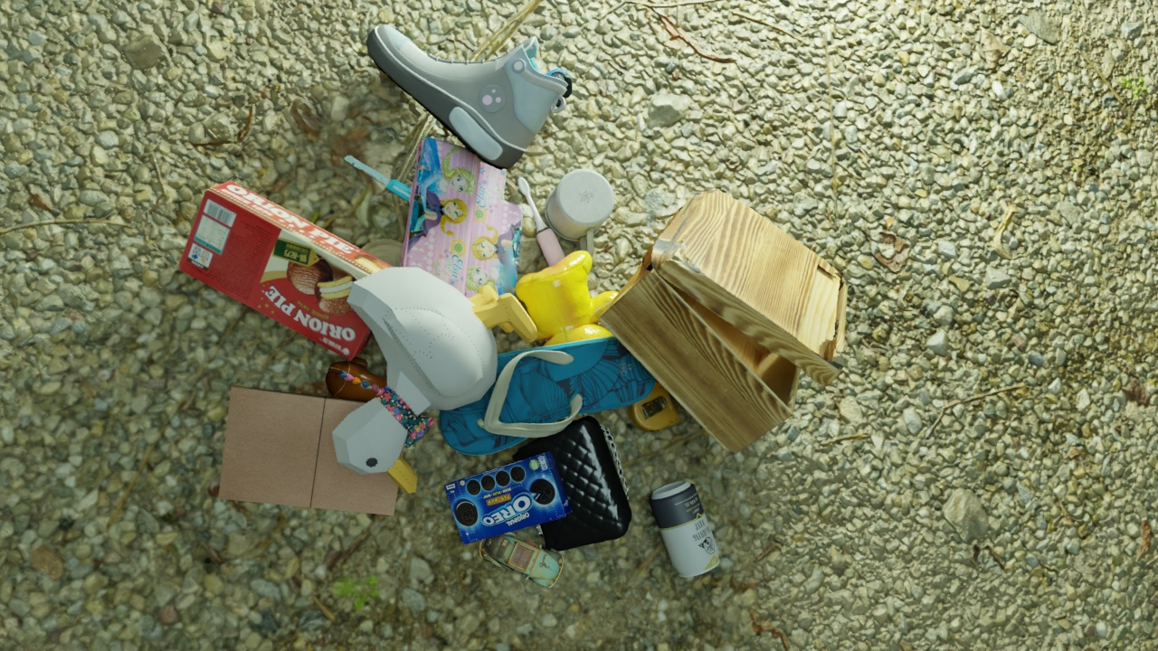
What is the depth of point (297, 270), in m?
0.968
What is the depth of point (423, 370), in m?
0.889
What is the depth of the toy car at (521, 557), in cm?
105.7
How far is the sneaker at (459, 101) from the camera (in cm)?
106.1
